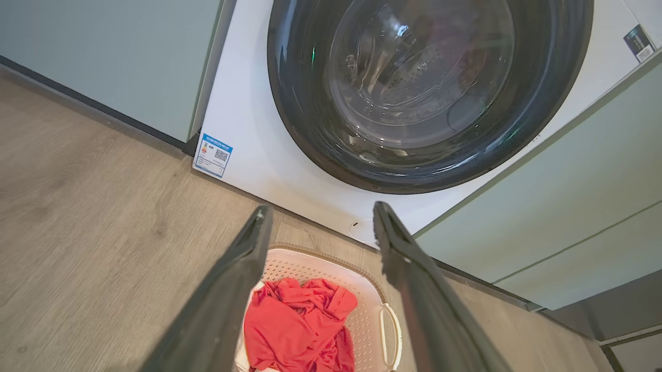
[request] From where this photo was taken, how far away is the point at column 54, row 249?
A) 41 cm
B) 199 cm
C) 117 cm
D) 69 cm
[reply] A)
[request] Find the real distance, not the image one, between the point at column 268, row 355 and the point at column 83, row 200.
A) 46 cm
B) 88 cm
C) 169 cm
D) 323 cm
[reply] A)
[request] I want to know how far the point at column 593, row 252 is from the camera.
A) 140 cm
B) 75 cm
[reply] B)
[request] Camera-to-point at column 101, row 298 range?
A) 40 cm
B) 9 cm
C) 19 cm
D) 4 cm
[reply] A)
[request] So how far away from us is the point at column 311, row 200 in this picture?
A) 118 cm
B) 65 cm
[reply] B)
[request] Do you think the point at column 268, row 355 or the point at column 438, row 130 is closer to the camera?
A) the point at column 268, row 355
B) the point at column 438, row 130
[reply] A)
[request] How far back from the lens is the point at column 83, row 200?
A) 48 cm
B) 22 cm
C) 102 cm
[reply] A)
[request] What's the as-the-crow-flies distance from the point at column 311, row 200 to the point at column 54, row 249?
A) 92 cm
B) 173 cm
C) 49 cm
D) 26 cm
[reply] C)
